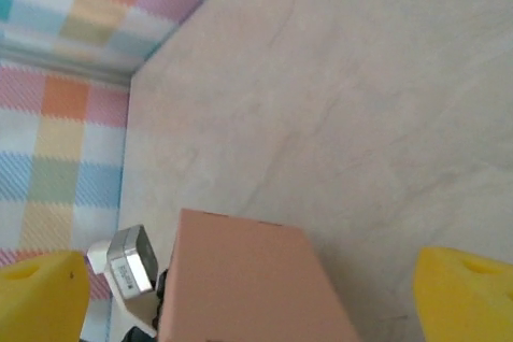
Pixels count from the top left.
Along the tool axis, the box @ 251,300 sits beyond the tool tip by 4 inches.
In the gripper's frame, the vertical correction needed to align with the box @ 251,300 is 5 inches down.
